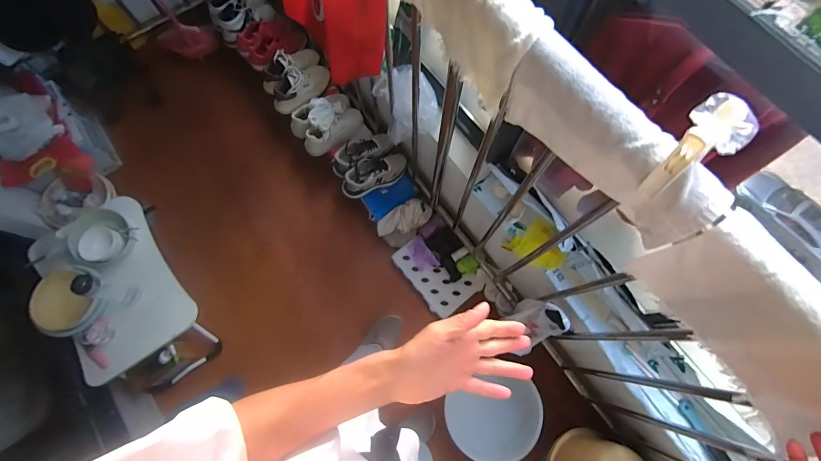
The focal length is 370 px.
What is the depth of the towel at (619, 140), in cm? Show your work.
Endpoints: (523, 57), (709, 226)
Actual size ≈ 36.9 cm
Apparent size = √((709 - 523)² + (226 - 57)²) = 251 px
Depth = focal length × actual size / apparent size = 370 × 36.9 / 251 = 54.4 cm
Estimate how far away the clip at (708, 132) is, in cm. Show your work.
Endpoints: (638, 193), (750, 108)
Actual size ≈ 16.9 cm
Apparent size = √((750 - 638)² + (193 - 108)²) = 141 px
Depth = focal length × actual size / apparent size = 370 × 16.9 / 141 = 44.3 cm
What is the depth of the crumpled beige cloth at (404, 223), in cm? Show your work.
Endpoints: (382, 239), (426, 204)
Actual size ≈ 23.4 cm
Apparent size = √((426 - 382)² + (239 - 204)²) = 56 px
Depth = focal length × actual size / apparent size = 370 × 23.4 / 56 = 154.6 cm
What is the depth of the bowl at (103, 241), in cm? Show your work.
Endpoints: (77, 243), (124, 243)
Actual size ≈ 16.2 cm
Apparent size = 124 - 77 = 47 px
Depth = focal length × actual size / apparent size = 370 × 16.2 / 47 = 127.5 cm
